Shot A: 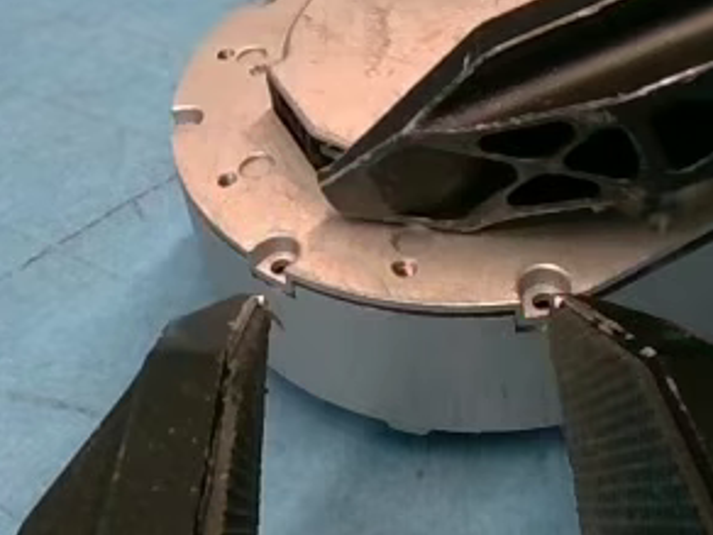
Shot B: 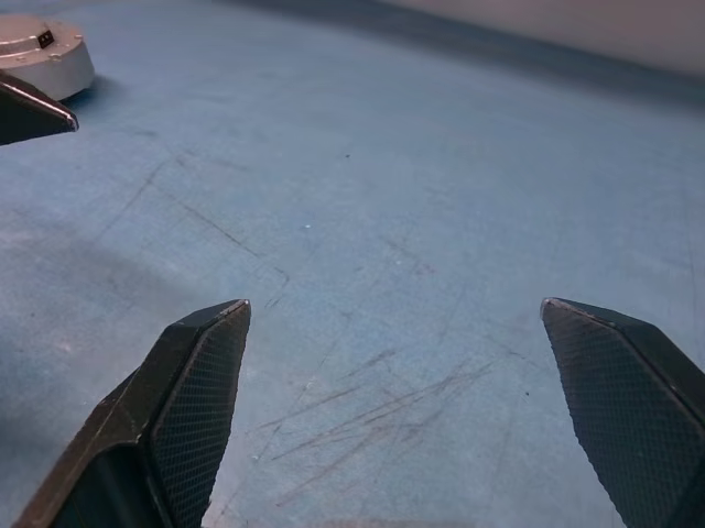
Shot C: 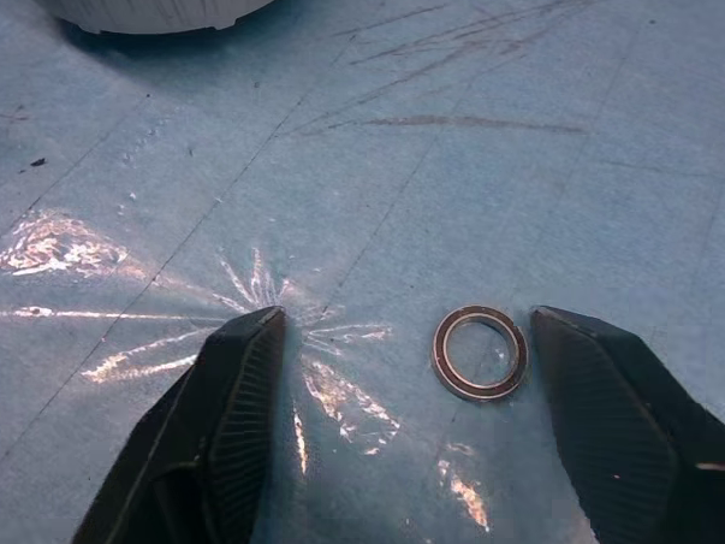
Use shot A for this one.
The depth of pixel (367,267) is 0.120 m.
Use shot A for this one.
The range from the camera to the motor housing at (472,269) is 0.118 m.
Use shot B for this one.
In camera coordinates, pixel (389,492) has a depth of 0.144 m.
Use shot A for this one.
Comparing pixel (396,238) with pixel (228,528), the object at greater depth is pixel (396,238).
